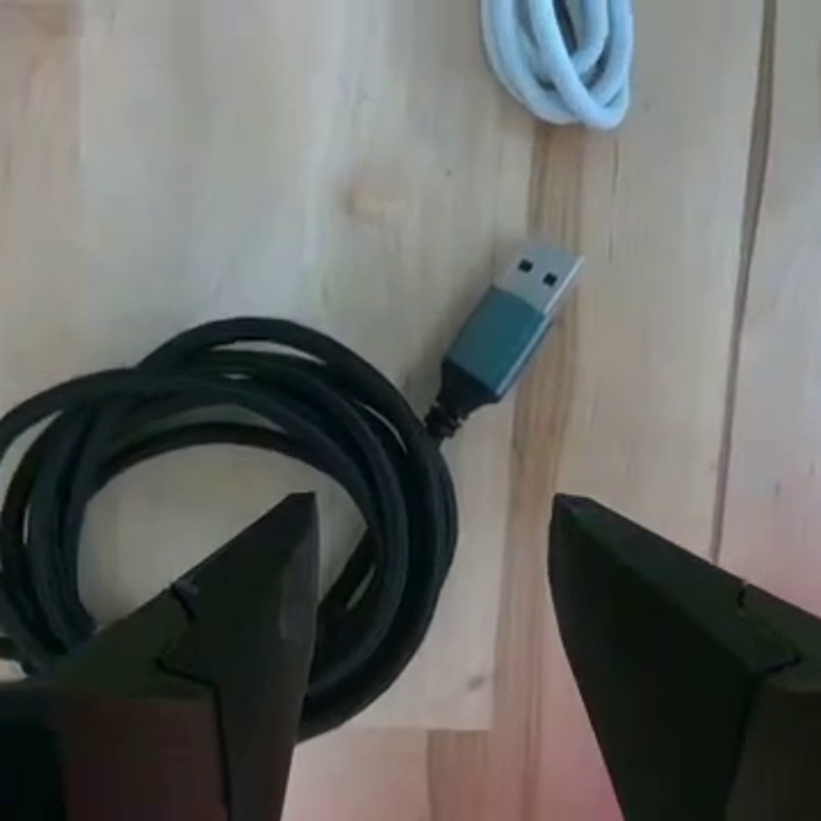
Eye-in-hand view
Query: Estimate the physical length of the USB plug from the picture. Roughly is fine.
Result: I make the USB plug about 0.04 m.
